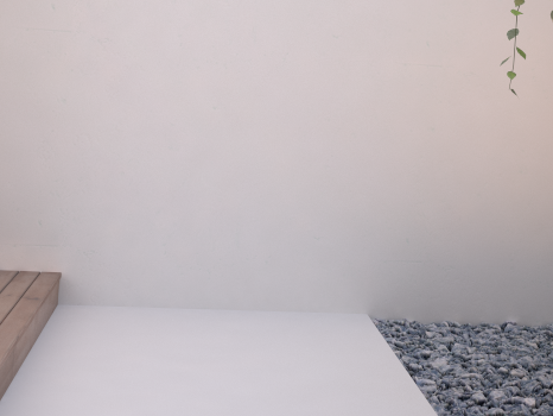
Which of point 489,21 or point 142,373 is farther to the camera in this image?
point 489,21

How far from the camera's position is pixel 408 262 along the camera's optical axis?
4464 mm

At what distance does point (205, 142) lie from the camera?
170 inches

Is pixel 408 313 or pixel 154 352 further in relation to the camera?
pixel 408 313

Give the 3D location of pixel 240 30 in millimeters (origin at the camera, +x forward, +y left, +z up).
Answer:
(4273, 151, 746)

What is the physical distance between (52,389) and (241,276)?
130 centimetres

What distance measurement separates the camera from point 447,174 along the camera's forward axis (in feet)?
14.5

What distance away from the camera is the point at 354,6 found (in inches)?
169

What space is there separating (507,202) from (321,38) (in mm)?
1128

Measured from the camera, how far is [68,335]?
389cm

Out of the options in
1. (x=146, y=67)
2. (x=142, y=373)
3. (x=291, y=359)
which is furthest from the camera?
(x=146, y=67)

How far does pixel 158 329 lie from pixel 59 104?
1.02 meters

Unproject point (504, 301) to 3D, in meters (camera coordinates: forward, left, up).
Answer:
(4.52, -1.07, -0.43)

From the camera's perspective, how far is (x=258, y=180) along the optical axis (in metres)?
4.36

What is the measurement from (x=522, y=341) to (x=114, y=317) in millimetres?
1703

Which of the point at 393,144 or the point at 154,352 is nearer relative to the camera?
the point at 154,352

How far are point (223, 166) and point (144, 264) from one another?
20.7 inches

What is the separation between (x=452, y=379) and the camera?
365 cm

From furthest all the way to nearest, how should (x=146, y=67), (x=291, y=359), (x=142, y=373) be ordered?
(x=146, y=67), (x=291, y=359), (x=142, y=373)

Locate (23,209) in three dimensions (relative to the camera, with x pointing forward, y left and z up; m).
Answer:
(4.31, 1.01, -0.01)

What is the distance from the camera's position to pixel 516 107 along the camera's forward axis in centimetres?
441

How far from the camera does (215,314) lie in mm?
4337

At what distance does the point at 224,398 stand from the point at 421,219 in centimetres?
156
